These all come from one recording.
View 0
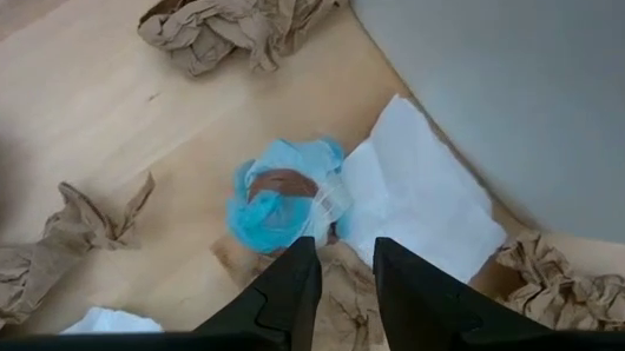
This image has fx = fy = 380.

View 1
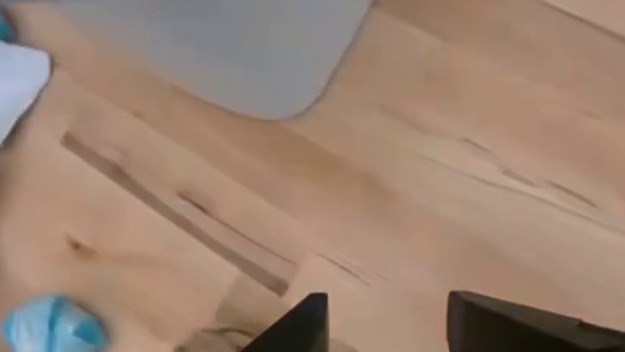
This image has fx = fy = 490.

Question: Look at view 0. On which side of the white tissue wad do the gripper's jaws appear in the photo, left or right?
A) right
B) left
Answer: B) left

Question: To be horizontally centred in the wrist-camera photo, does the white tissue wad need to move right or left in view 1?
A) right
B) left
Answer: A) right

